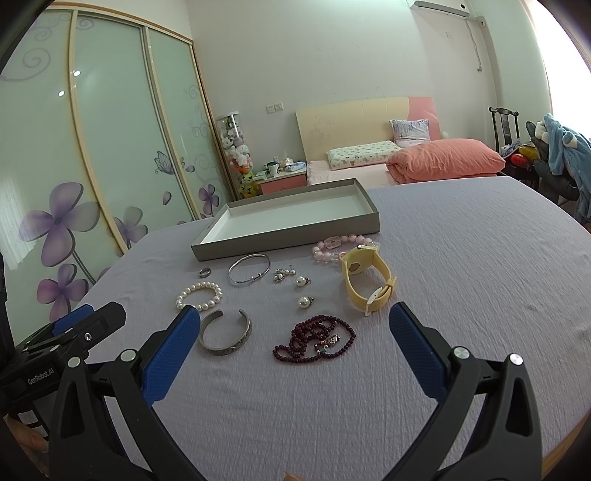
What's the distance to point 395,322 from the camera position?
10.0 cm
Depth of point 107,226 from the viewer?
84.7 cm
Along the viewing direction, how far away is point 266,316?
24.8 cm
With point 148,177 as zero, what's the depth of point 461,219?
-91.4 cm
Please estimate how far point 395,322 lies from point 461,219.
32.9 cm
